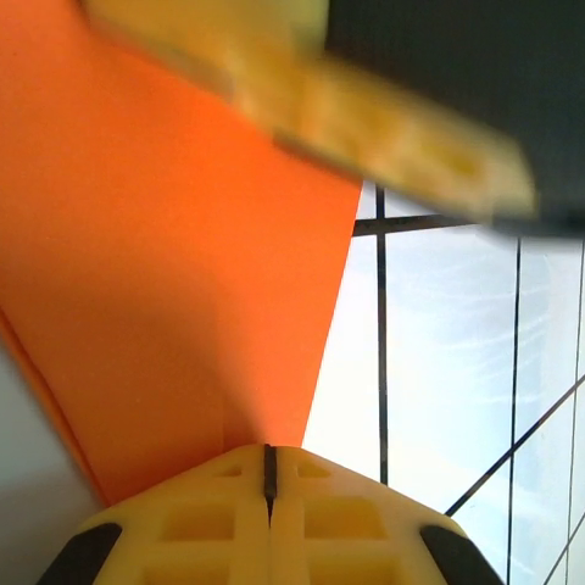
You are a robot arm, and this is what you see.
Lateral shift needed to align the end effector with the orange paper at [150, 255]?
left by 0.020 m
